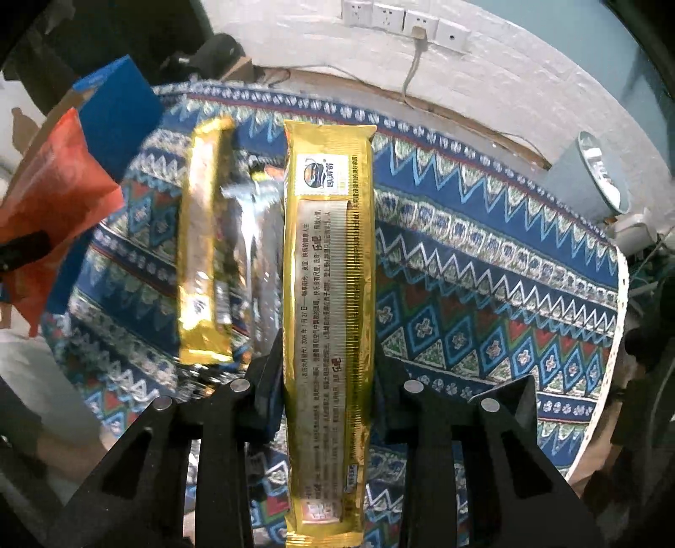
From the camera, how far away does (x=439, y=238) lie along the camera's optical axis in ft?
0.662

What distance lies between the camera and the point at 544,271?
18.5 cm

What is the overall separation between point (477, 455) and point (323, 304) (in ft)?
0.226

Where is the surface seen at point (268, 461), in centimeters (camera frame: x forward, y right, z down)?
(16.2, -4.6, 15.0)

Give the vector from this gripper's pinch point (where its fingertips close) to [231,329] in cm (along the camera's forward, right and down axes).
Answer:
(6.2, -7.6, 0.9)

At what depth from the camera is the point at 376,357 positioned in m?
0.090

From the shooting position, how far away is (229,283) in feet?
0.632

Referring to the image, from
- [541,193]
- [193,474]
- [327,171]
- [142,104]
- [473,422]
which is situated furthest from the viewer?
[142,104]

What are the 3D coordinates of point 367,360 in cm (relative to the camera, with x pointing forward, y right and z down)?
(8.4, 1.4, 3.0)

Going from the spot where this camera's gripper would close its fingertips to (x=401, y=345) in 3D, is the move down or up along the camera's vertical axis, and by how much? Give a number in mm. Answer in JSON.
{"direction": "down", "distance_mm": 21}

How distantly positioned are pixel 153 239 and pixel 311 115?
19.3 centimetres

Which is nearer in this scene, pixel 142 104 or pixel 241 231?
pixel 241 231

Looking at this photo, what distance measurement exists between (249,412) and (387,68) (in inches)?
33.71

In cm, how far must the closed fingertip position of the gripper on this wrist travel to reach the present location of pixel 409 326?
9.2

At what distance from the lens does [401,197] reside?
0.686 feet

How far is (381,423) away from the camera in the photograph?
0.068 meters

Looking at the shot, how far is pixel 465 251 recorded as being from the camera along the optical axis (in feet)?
0.654

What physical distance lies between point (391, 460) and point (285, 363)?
161mm

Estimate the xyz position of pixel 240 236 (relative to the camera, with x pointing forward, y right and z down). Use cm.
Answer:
(16.4, -5.7, -2.4)

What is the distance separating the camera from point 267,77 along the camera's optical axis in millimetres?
738

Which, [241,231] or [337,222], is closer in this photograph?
[337,222]

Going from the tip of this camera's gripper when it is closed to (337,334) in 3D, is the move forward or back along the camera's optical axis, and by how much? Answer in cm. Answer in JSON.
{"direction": "back", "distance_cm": 4.6}

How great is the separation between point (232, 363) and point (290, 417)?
12.6cm

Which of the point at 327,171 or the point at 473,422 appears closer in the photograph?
the point at 473,422

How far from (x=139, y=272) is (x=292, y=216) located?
20.5cm

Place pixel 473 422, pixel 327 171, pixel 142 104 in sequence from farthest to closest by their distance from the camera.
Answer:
pixel 142 104, pixel 327 171, pixel 473 422

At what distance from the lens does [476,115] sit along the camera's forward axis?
1.951 ft
